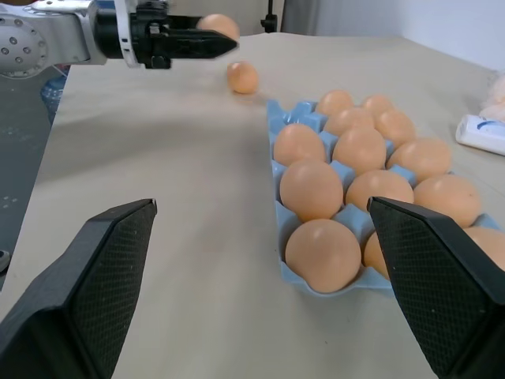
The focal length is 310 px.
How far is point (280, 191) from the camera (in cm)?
22.4
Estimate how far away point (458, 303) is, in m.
0.063
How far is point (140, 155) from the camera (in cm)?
30.3
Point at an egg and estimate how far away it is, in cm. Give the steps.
Pixel: (323, 254)
Edge pixels: (297, 229), (352, 279)
Apparent span = √((352 - 297)² + (279 - 229)²) = 74 px
Real span ≈ 4.1 cm
Distance from the camera = focal length · real span / apparent span = 310 · 4.1 / 74 = 17.2 cm
